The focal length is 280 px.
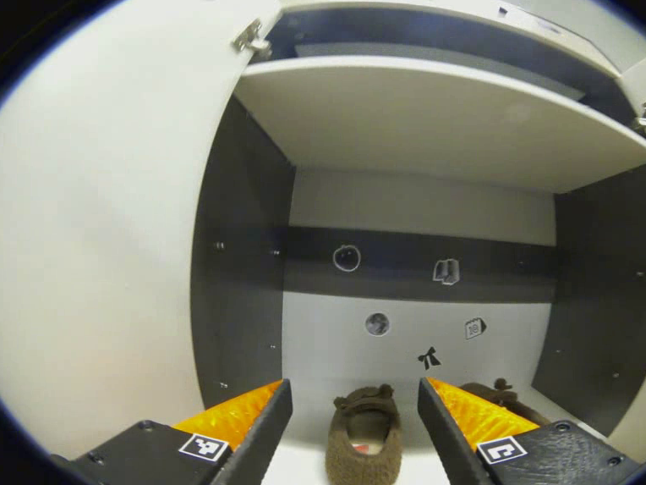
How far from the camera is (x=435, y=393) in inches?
4.38

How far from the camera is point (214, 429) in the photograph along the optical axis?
3.18 inches

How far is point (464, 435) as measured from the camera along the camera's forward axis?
0.069 m

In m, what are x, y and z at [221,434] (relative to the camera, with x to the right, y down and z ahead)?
(-0.046, 0.085, 0.077)

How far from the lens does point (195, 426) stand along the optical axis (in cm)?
8.0

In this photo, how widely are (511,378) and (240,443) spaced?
0.401 metres

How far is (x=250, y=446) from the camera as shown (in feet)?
0.240

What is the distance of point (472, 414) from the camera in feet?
0.272

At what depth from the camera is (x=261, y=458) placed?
0.254 ft

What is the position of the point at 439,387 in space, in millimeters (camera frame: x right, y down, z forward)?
(60, 89, 116)

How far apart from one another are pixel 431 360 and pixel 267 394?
261 millimetres

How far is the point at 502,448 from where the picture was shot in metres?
0.048

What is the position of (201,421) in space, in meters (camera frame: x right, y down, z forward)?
(-0.058, 0.085, 0.086)

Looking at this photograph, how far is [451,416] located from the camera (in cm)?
8.5
